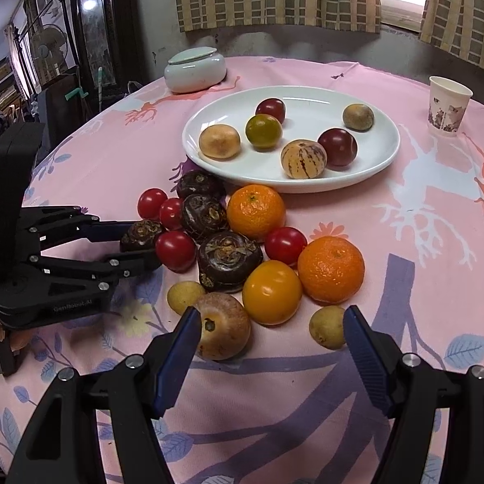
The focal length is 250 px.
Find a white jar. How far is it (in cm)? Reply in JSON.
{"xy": [199, 68], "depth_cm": 40.5}
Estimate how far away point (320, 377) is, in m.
0.142
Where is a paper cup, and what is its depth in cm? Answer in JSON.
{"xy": [449, 97], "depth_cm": 25.1}
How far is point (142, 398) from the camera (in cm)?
6.1
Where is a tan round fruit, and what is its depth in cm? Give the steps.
Location: (302, 157)
Edge pixels: (280, 159), (327, 159)
Size in the image = 327 - 280 = 47 px
True size ≈ 4.1 cm
Depth = focal length · true size / size in the image = 250 · 4.1 / 47 = 21.8 cm
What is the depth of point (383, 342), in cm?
8.6
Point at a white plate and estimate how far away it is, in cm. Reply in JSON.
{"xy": [314, 111], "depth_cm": 33.1}
